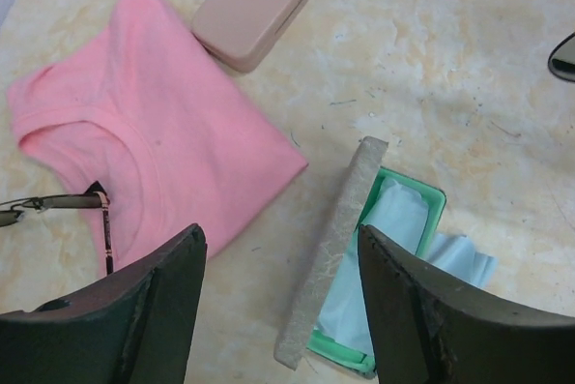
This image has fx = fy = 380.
Q: Estimate how much forward motion is left before the fingertips come level with the pink cloth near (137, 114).
A) 117 millimeters B) 297 millimeters C) 473 millimeters D) 187 millimeters
A: D)
Q: Which way, and how far, should the hand shift sideways to be centered on the pink cloth?
A) left 131 millimeters B) right 131 millimeters
A: A)
